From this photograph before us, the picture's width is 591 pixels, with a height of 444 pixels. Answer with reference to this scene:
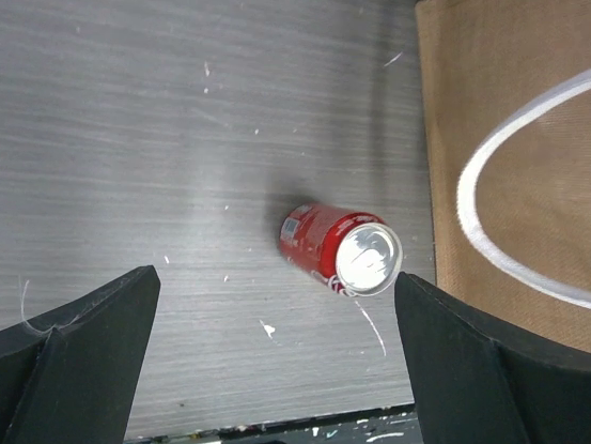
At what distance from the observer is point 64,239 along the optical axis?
1.079ft

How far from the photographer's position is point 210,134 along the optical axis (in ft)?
1.186

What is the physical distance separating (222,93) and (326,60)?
105mm

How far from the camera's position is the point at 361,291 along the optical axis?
30.7cm

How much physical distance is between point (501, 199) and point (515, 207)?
0.016m

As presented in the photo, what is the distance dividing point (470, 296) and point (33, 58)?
0.444 m

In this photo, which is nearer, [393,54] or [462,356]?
[462,356]

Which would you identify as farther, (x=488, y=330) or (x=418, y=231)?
(x=418, y=231)

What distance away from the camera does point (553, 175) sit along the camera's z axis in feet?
1.024

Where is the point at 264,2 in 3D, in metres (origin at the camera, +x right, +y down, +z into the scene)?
(-0.027, -0.190, 0.364)

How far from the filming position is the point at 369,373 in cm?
45.8

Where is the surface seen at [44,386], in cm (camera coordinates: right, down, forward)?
(-4.7, 3.1, 7.6)

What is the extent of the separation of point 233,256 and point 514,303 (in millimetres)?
257

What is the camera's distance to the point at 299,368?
425mm

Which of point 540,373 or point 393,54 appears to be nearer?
point 540,373

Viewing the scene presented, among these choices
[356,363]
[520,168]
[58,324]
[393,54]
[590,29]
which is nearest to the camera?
[58,324]

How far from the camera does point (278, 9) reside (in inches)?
14.55

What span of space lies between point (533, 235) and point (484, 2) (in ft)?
0.653

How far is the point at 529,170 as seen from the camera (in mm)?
332

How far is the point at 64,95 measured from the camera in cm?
31.6

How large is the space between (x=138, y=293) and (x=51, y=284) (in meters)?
0.252

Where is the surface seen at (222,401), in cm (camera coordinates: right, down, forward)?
(-7.0, 17.4, 39.8)

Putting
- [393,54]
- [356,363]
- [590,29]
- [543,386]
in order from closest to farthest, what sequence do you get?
[543,386] → [590,29] → [393,54] → [356,363]
